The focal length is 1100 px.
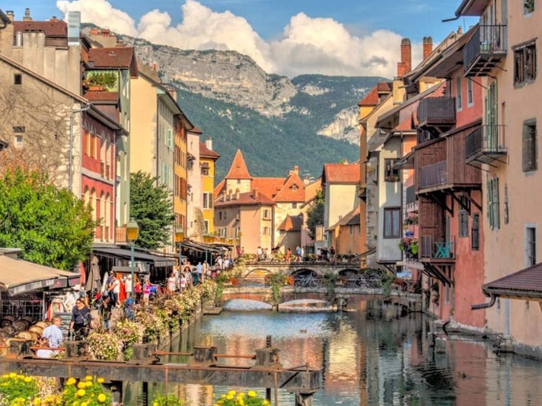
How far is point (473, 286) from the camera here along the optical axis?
42993 millimetres

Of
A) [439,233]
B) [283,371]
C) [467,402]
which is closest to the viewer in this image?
[283,371]

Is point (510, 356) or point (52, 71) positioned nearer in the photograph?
point (510, 356)

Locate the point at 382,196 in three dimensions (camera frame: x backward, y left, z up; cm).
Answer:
(-7062, -715, 41)

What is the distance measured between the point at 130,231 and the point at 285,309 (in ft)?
112

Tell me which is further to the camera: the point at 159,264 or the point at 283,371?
the point at 159,264

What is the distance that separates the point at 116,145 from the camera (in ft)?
175

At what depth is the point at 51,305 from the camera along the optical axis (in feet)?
120

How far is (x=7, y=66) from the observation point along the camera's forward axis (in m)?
42.8

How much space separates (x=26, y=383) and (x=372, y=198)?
62927mm

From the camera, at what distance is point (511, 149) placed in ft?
118

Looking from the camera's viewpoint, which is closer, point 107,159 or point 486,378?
point 486,378

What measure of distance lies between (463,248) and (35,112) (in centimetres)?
1810

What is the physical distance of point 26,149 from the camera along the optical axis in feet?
143

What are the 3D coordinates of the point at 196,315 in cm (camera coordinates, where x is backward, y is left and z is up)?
(-5361, 360, -547)

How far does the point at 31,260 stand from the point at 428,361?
14.1m

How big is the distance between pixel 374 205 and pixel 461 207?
3265 cm

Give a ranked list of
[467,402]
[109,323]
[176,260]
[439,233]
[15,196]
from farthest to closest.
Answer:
[176,260], [439,233], [15,196], [109,323], [467,402]

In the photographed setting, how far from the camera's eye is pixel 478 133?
39132 mm

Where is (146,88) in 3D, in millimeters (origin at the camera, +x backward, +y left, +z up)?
(-65948, 7471, 6847)

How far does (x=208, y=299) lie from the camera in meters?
59.6

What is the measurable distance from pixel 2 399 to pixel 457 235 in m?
32.4

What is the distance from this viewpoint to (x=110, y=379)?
20.1 metres
